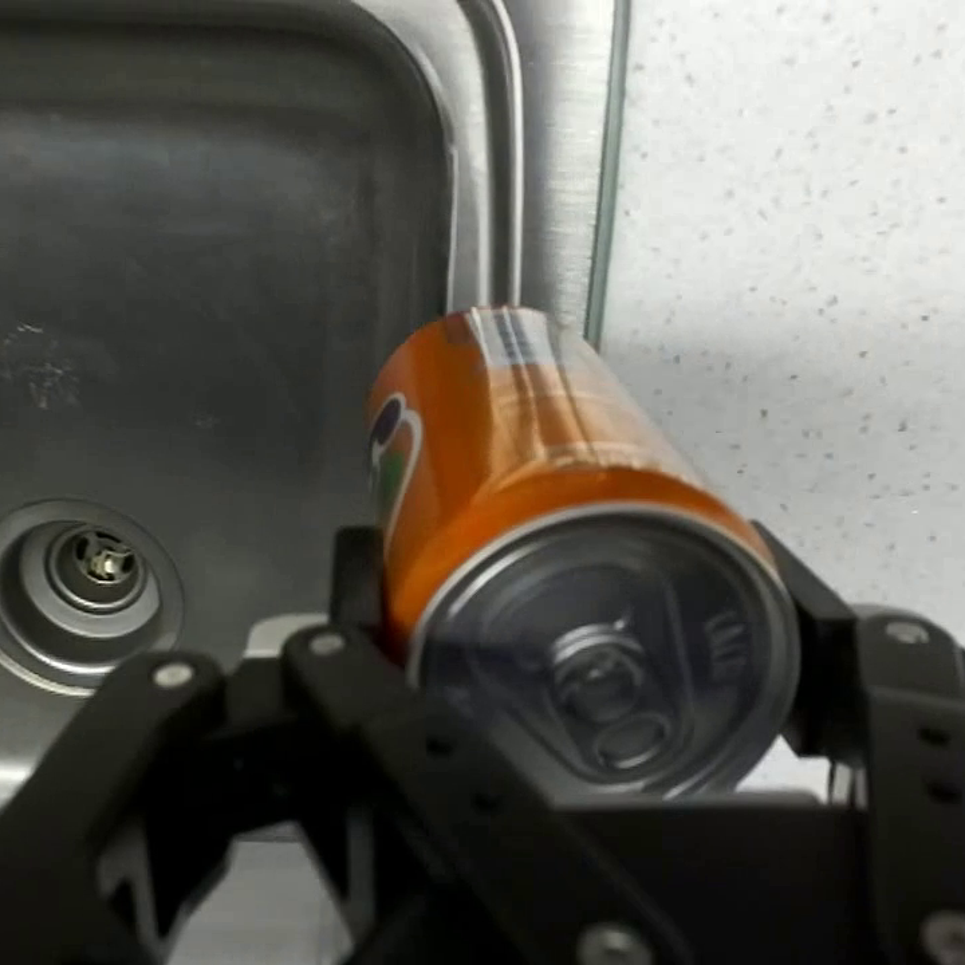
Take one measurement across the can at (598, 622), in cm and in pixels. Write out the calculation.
Physical span ≈ 9.8 cm
Endpoints: (379, 375), (738, 779)
Apparent span = √((738 - 379)² + (779 - 375)²) = 540 px
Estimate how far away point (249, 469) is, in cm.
48.3
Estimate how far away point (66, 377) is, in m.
0.467
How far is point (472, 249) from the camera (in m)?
0.314
